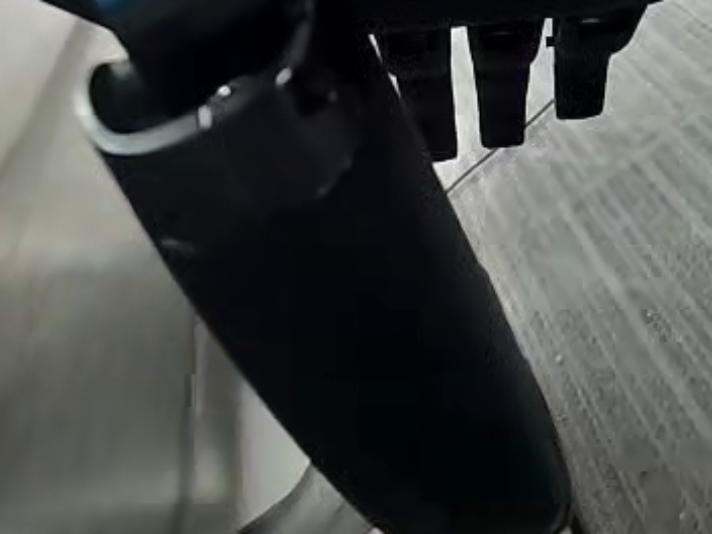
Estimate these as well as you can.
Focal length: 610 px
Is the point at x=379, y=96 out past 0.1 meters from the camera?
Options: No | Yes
No
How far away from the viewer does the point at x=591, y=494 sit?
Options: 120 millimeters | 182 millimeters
182 millimeters
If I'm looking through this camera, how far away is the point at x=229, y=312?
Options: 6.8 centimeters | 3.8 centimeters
6.8 centimeters
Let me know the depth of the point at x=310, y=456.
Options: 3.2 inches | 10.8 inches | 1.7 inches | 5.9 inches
3.2 inches
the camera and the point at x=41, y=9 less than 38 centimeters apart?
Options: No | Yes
Yes
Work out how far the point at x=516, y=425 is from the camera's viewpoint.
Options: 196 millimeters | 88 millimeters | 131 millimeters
88 millimeters
